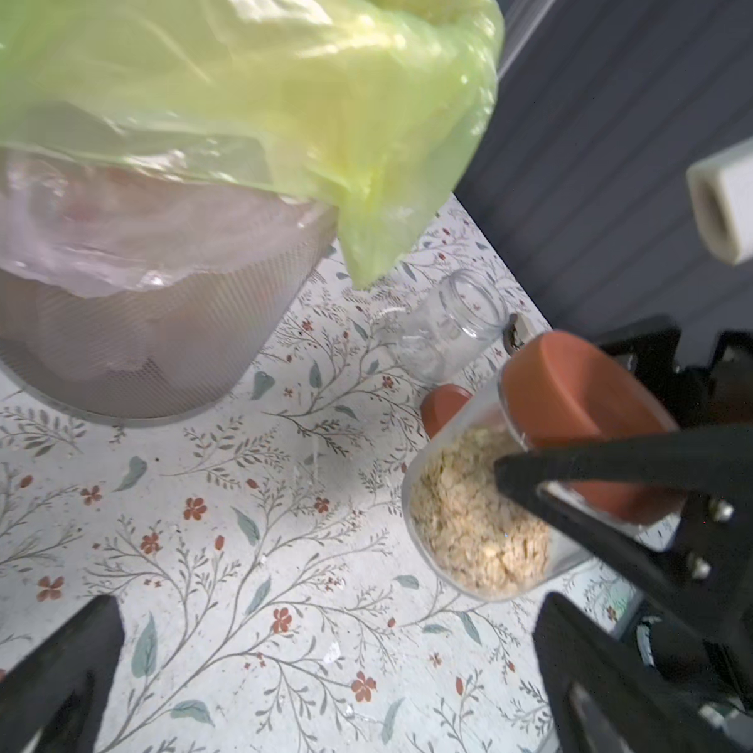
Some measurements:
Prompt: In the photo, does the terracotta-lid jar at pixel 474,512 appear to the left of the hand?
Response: nope

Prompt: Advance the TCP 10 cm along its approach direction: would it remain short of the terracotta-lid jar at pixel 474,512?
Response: nope

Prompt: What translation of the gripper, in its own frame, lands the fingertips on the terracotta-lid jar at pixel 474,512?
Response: 6.5 cm to the right; 4.5 cm down; 7.7 cm forward

